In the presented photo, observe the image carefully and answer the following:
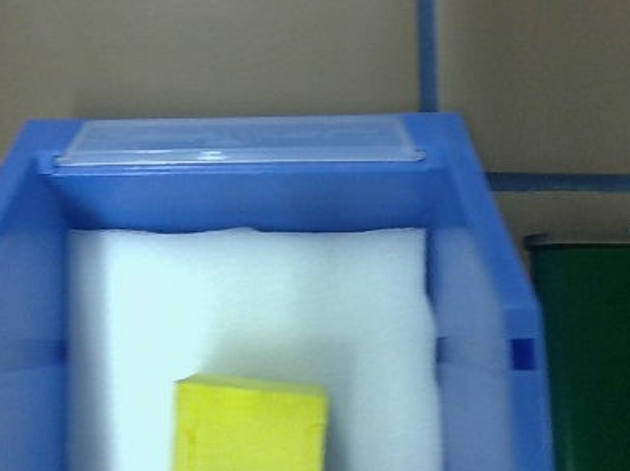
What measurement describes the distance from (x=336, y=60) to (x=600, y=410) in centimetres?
19.0

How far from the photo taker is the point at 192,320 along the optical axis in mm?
311

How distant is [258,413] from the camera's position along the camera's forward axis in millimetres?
274

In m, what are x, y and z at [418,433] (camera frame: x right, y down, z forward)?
(0.044, 0.084, 0.309)

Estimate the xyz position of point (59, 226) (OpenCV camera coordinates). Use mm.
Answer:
(-108, -4, 306)

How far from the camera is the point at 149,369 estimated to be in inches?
12.19

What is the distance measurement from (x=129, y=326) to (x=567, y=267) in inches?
7.31

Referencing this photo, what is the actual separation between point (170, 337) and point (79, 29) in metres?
0.154

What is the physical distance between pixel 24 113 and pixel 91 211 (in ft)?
0.245

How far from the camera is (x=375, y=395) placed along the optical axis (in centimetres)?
31.0

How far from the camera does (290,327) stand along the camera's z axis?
0.312 m

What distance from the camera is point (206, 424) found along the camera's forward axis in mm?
273

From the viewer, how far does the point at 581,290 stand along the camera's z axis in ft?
1.004

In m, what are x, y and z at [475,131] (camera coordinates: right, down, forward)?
(0.073, -0.047, 0.337)

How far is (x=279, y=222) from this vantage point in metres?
0.312

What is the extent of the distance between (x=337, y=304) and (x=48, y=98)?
16.8 centimetres

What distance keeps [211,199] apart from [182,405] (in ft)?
0.274

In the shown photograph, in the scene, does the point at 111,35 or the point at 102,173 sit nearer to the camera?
the point at 102,173

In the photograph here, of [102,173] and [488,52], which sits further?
[488,52]

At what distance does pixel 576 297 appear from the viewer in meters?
0.305
